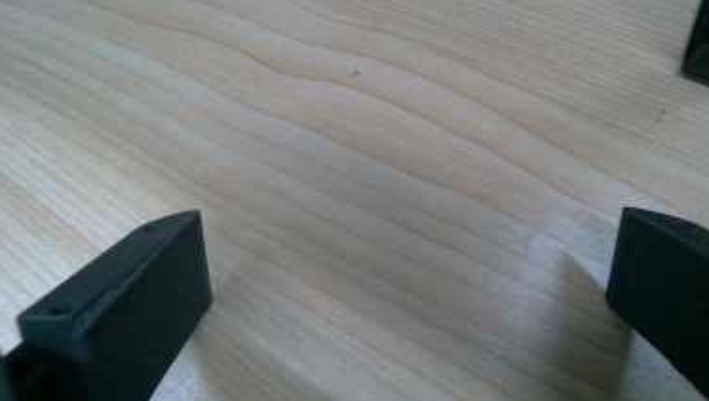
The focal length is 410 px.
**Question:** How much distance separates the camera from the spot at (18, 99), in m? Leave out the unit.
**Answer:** 0.130

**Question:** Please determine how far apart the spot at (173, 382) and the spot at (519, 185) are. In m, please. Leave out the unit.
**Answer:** 0.096

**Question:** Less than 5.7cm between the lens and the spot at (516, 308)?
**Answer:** No

